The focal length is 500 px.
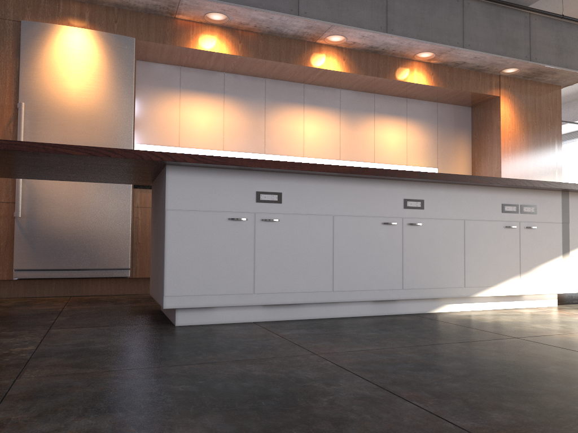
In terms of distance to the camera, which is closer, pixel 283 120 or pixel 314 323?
pixel 314 323

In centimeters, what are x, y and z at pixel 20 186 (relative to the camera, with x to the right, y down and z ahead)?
(-249, -35, 429)

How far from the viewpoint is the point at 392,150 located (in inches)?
255

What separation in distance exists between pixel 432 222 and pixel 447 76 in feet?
11.1

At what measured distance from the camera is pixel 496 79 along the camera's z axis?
6474 mm

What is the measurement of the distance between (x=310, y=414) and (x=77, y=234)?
12.4ft

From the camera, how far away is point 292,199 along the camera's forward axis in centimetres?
308

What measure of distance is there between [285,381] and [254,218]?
1.45 m

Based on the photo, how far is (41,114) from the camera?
173 inches

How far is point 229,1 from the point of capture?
465 centimetres

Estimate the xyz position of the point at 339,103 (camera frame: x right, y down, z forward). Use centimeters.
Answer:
(36, -154, 620)

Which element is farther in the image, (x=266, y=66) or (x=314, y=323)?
(x=266, y=66)

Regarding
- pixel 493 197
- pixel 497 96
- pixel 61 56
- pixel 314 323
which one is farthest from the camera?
pixel 497 96

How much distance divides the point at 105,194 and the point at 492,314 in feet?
11.3

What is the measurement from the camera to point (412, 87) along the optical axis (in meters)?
6.16

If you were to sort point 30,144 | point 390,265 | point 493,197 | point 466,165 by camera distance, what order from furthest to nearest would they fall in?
point 466,165 → point 493,197 → point 390,265 → point 30,144

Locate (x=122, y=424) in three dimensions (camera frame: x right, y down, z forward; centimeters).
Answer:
(-47, 50, 126)

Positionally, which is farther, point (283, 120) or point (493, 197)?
point (283, 120)

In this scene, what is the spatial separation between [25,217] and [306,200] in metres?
2.74

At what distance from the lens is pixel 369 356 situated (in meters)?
2.08

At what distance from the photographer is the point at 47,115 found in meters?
4.42

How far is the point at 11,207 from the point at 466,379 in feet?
13.6

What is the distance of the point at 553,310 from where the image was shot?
369cm
